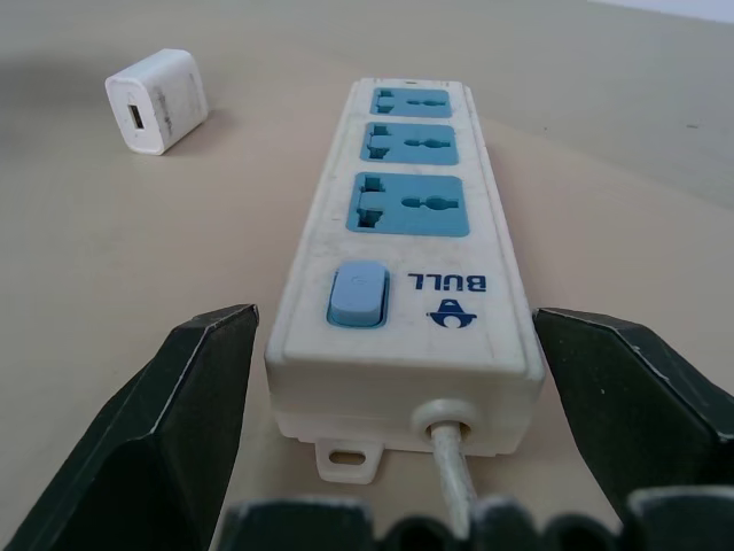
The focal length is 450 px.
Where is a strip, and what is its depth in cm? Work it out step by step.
Location: (408, 263)
Edges: (296, 255), (535, 332)
Apparent span = sqrt((535 - 296)^2 + (332 - 255)^2) = 251 px
Real span: about 5.6 cm
Distance = focal length * real span / apparent span = 450 * 5.6 / 251 = 10.0 cm
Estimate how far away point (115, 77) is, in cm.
20.7
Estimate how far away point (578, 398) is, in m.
0.086
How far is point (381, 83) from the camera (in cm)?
19.8
